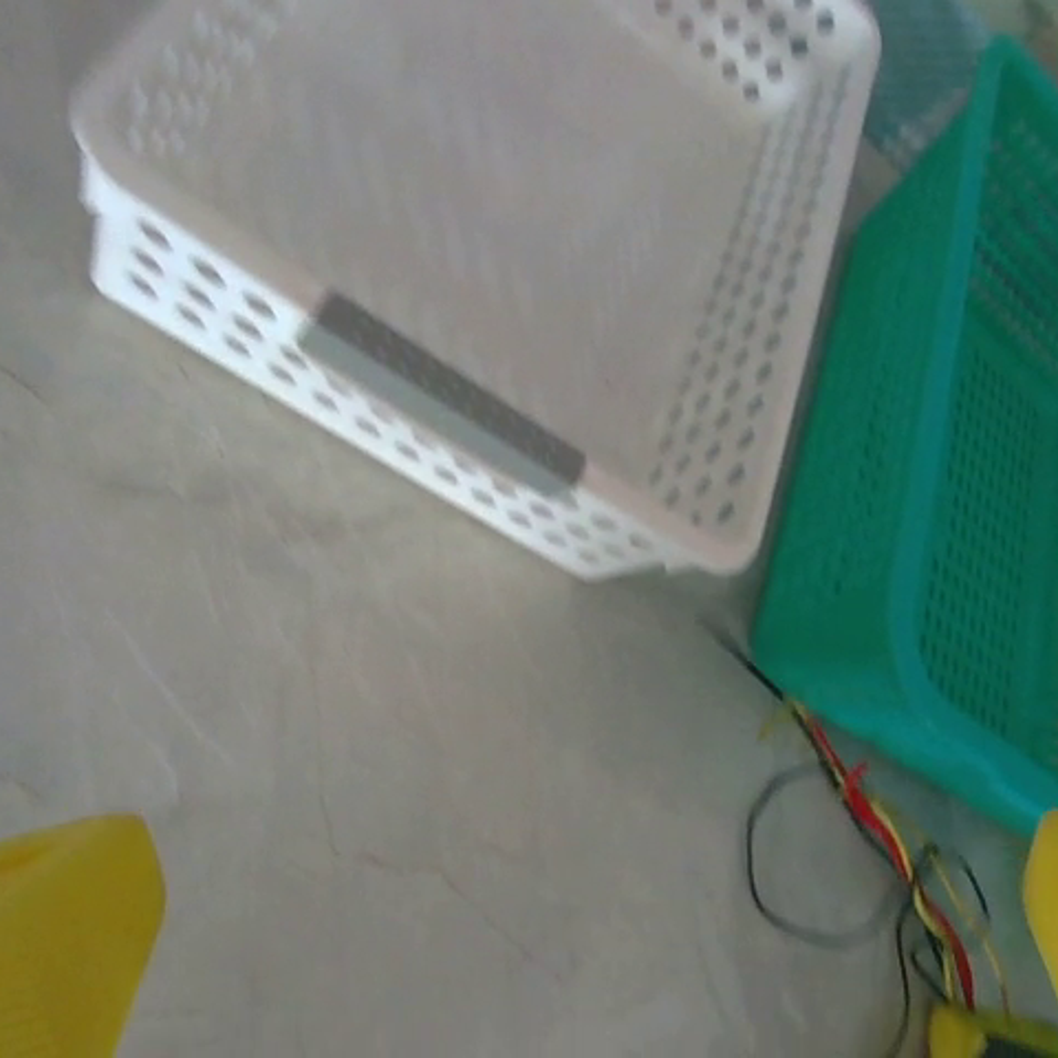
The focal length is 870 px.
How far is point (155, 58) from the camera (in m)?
0.203
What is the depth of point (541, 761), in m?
0.303
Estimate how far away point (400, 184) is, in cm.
31.9
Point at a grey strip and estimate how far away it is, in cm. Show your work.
Location: (344, 336)
Endpoints: (315, 317), (569, 485)
Apparent size = sqrt((569 - 315)**2 + (485 - 317)**2) = 305 px
Actual size ~ 7.6 cm
Distance from the camera = focal length * actual size / apparent size = 870 * 7.6 / 305 = 21.7 cm
